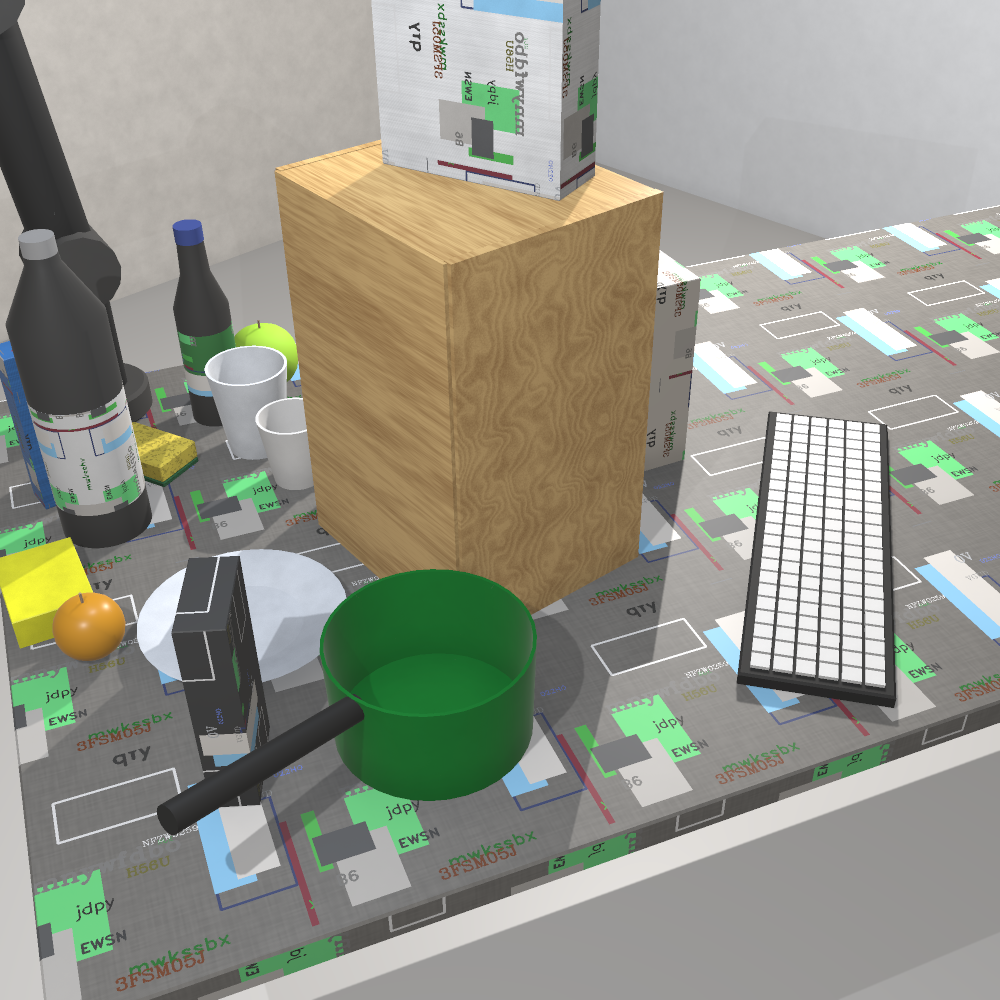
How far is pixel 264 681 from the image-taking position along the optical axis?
1024 millimetres

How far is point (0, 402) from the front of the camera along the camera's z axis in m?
1.431

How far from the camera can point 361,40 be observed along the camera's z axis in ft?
12.911

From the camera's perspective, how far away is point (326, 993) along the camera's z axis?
181.1 centimetres

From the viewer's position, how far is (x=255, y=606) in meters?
1.121

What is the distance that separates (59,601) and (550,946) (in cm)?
109.3

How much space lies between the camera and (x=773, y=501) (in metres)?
1.222

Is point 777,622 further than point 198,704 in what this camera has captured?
Yes

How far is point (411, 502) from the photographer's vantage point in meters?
1.042

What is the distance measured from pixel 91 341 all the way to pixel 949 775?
168.5 centimetres

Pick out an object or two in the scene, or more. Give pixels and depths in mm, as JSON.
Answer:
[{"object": "cup", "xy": [286, 446], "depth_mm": 1236}, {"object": "pot", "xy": [406, 668], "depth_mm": 1052}]

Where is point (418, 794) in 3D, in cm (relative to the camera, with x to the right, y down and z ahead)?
(-6.3, 22.7, 93.4)

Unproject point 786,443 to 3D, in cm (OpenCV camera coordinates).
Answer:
(30.9, -6.1, 130.8)

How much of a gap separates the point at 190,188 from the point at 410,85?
295.2 cm

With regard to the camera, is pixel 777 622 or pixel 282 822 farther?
pixel 777 622

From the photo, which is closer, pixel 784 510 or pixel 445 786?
pixel 445 786

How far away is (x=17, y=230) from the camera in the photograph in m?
3.382

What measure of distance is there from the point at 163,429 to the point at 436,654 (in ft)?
1.645
